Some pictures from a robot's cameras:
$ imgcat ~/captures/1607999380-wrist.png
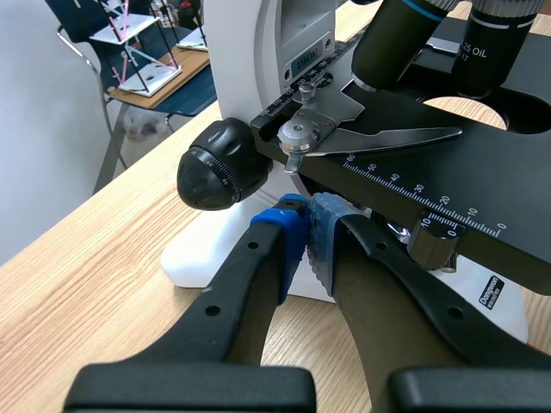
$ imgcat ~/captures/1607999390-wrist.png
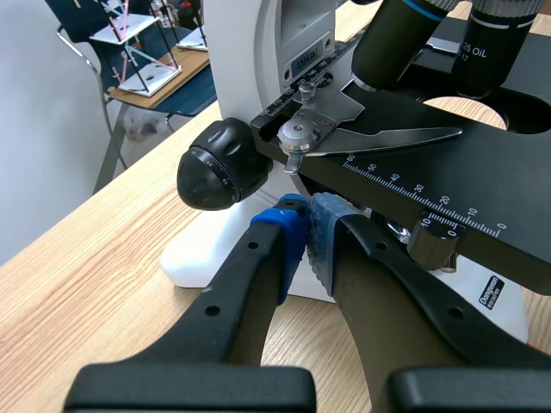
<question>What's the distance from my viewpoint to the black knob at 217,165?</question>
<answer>8.2 inches.</answer>
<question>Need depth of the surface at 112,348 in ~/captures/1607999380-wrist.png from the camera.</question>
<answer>11.6 inches.</answer>
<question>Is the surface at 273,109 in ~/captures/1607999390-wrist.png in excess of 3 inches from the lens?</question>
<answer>Yes.</answer>
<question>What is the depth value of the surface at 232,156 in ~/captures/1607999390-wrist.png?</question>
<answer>8.3 inches.</answer>
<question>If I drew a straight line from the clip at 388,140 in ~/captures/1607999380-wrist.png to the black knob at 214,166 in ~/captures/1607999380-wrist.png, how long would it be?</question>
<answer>4.2 inches.</answer>
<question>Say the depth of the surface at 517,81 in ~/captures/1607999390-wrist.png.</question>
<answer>6.1 inches.</answer>
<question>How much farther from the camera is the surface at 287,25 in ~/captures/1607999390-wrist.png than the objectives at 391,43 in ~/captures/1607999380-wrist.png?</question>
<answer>2.2 inches.</answer>
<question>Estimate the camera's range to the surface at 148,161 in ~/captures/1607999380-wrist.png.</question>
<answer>17.1 inches.</answer>
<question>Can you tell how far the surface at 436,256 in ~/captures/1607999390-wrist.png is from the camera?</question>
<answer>4.8 inches.</answer>
